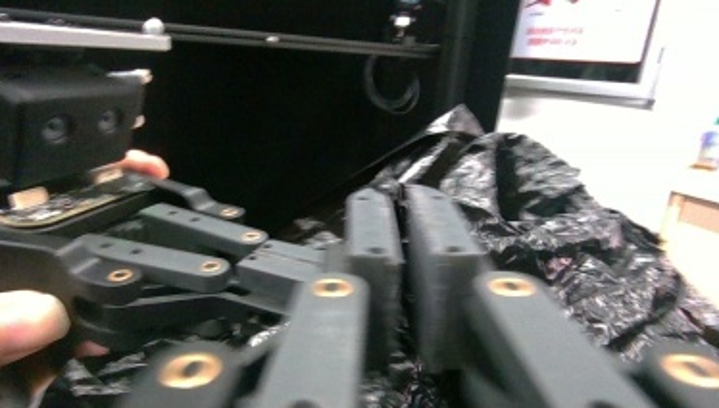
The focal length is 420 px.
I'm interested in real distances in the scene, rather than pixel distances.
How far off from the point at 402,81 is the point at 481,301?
1.653 meters

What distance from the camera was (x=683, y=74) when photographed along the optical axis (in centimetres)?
119.8

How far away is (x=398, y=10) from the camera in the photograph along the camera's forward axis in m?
1.497

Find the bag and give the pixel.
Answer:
(548, 203)

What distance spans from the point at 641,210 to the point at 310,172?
3.706 feet

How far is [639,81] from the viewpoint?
1.286 metres

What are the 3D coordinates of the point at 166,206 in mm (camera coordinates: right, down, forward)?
(-76, 1, 163)

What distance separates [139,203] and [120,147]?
0.029 metres

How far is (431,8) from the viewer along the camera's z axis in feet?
4.882

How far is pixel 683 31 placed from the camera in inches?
46.48

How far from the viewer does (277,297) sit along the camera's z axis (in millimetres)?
126

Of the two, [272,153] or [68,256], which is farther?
[272,153]

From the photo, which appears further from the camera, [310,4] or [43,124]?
[310,4]

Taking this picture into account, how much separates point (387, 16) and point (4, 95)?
60.60 inches

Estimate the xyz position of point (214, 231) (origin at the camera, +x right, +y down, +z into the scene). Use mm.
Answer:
(-53, 10, 153)

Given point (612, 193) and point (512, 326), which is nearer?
point (512, 326)

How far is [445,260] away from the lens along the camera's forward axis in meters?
0.080

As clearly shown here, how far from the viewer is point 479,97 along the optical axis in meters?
1.489
